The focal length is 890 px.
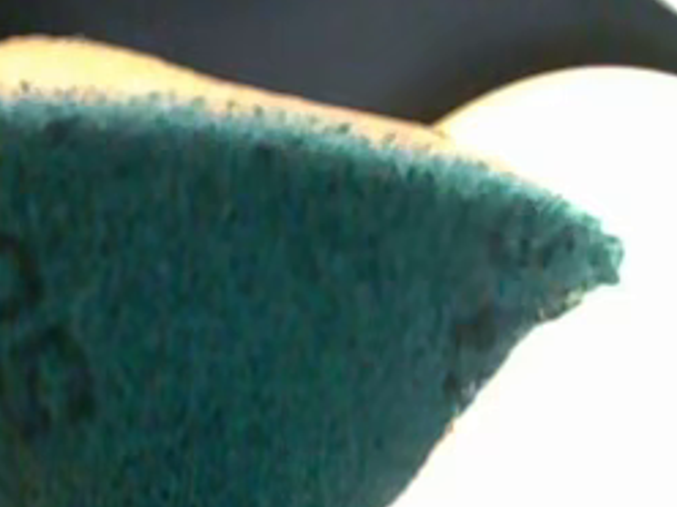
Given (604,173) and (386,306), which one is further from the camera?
(604,173)

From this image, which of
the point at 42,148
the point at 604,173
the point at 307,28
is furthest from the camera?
the point at 604,173

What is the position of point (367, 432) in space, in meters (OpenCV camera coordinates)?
(0.002, 0.015, 0.073)

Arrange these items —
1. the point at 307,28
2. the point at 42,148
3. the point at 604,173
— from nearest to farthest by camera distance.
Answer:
the point at 42,148 → the point at 307,28 → the point at 604,173

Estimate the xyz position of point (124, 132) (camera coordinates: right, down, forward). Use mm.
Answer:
(-17, -10, 70)

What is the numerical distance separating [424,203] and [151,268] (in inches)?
0.87

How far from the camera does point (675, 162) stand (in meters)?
0.254

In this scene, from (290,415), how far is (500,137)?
16.8 cm

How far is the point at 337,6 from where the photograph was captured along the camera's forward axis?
0.679ft

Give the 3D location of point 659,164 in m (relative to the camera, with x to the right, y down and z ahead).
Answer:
(0.083, -0.022, 0.252)

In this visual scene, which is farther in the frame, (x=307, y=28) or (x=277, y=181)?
(x=307, y=28)

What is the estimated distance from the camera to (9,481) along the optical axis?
2.98 inches

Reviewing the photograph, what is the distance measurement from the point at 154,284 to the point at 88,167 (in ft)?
0.035

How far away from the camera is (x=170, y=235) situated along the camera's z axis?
0.228 ft

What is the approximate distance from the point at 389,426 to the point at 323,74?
0.144 meters

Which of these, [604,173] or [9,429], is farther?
[604,173]

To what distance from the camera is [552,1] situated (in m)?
0.233

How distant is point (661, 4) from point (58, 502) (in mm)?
221

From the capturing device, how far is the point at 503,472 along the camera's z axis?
0.240 metres

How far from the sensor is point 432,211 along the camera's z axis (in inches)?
2.83

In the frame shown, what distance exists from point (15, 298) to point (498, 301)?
39 millimetres

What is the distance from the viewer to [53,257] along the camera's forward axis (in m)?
0.070

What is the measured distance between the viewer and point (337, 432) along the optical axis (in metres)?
0.073
